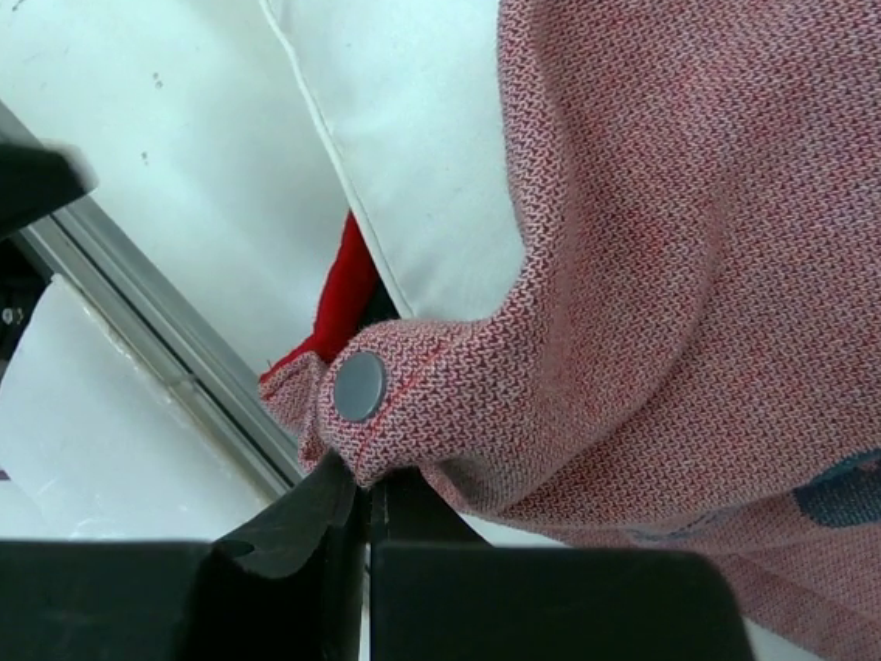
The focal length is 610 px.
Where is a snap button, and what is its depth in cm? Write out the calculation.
Location: (362, 377)
Edges: (359, 352), (359, 421)
Size in the image = 421 - 352 = 69 px
Actual size ~ 1.3 cm
Distance from the camera = focal length * actual size / size in the image = 610 * 1.3 / 69 = 11.5 cm
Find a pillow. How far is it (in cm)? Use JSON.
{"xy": [393, 65], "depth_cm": 14.5}
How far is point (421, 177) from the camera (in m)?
0.146
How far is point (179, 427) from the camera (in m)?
0.335
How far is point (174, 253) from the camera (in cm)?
33.7
